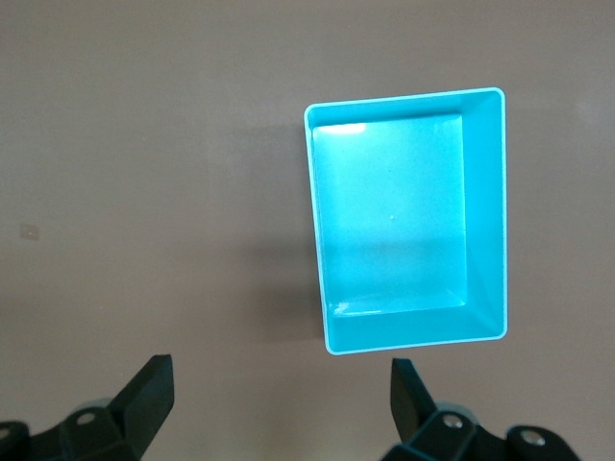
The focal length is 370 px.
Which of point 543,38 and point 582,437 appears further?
point 582,437

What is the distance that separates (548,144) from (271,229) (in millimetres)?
431

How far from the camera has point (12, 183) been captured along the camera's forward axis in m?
0.549

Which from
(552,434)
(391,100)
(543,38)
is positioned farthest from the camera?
(543,38)

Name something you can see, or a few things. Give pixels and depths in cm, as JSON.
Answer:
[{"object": "box", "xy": [408, 219], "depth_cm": 56.2}]

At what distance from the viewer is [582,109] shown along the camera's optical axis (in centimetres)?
53.9

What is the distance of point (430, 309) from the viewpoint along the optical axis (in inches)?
22.92

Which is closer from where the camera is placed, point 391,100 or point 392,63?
point 391,100

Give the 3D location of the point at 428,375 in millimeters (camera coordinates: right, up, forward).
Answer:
(192, -233, 602)

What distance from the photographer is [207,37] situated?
0.520 meters

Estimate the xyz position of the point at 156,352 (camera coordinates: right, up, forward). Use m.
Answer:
(-0.246, -0.194, 0.592)

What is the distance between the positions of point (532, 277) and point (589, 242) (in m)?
0.100

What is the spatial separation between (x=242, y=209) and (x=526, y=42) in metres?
0.473

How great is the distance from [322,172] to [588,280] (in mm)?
453

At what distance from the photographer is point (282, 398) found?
60.6 centimetres

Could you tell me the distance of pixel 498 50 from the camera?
52.6cm

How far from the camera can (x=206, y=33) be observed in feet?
1.701

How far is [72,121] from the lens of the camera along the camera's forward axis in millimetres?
536
